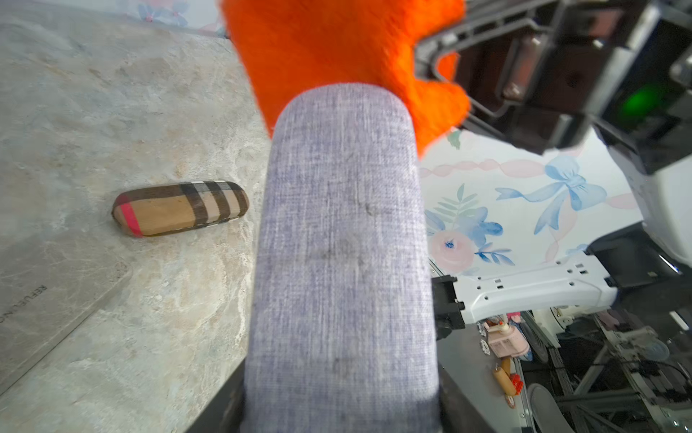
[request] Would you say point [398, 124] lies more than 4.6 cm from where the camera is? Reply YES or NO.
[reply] YES.
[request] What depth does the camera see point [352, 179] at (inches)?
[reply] About 3.3 in from the camera.
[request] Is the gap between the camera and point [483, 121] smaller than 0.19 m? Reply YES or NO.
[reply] YES.
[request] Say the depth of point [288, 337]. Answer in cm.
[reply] I'd estimate 7.2 cm.
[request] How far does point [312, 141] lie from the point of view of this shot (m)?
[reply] 0.089 m, roughly.
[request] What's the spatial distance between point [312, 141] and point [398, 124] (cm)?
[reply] About 3.3 cm, straight-line.
